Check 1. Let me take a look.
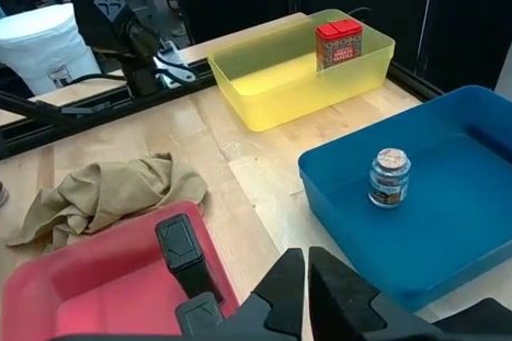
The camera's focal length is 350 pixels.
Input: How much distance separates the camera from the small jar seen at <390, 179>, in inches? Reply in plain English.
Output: That's 14.4 in.
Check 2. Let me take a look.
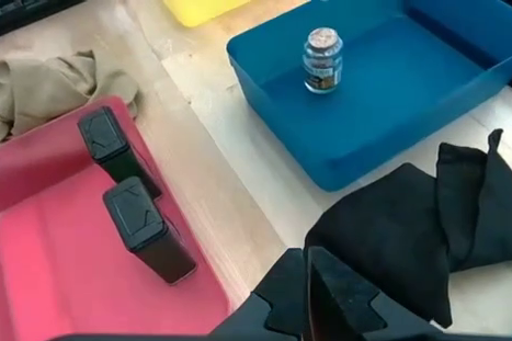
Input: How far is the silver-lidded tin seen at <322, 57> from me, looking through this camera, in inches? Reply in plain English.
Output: Maybe 14.0 in.
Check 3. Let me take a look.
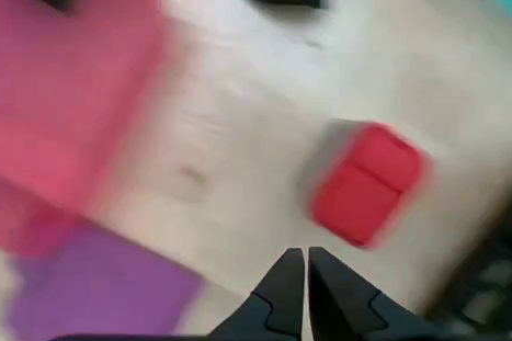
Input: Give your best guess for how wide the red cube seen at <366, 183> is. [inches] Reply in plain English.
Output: 1.7 in, roughly.
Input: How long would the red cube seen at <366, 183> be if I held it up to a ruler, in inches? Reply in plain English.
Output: Around 2.4 in long.
